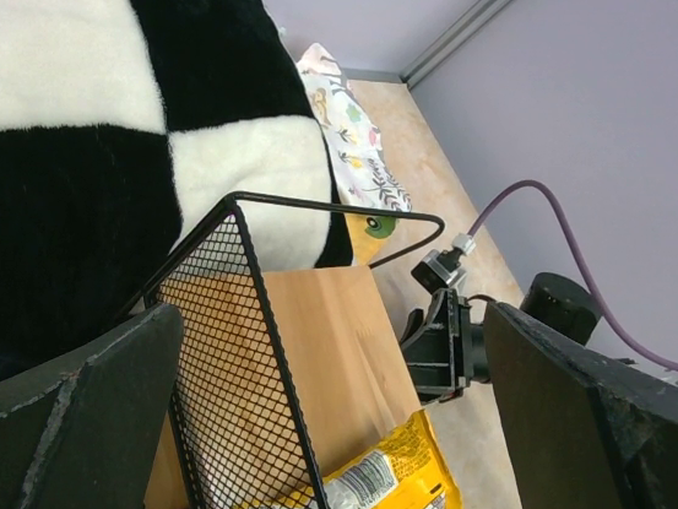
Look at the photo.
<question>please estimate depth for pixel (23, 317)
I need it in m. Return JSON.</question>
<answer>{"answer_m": 0.247}</answer>
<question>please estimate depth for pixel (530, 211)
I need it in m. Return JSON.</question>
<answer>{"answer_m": 0.871}</answer>
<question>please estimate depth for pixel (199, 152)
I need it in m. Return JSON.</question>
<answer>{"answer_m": 0.309}</answer>
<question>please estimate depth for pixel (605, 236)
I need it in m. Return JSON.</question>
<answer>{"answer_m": 0.805}</answer>
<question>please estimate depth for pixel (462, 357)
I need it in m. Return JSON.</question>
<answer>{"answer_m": 0.506}</answer>
